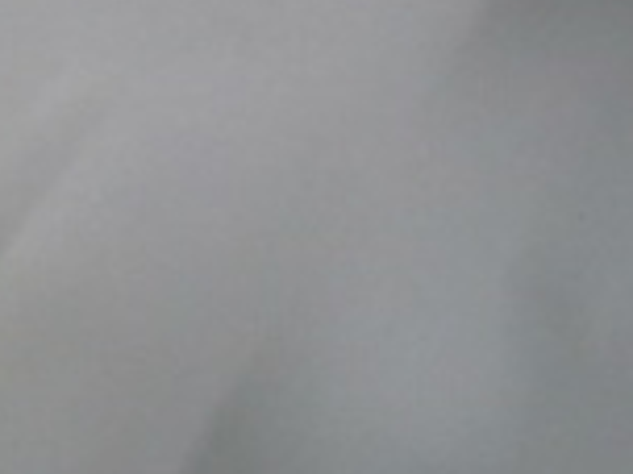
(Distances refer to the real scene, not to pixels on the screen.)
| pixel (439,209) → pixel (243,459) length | 5.7 cm |
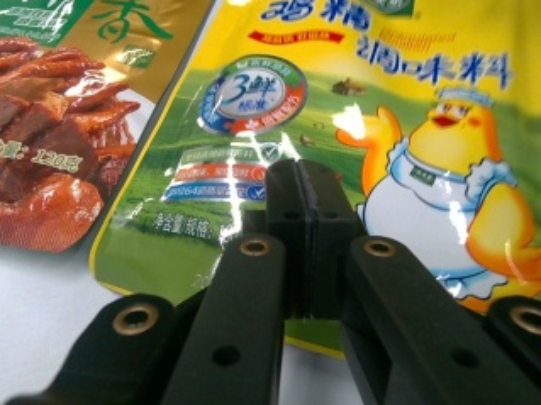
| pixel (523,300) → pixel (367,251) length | 2.7 cm |
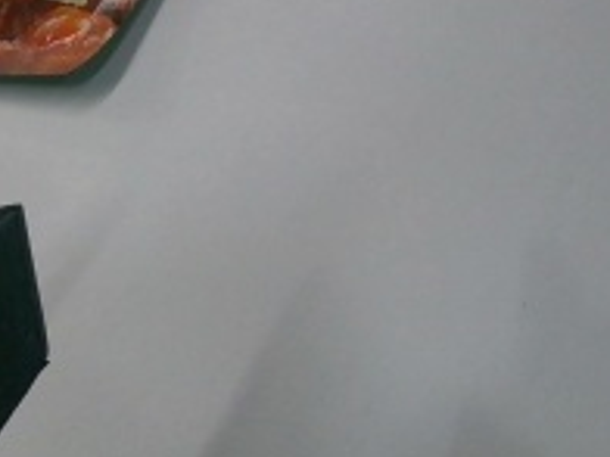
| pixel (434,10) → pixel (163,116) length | 8.2 cm |
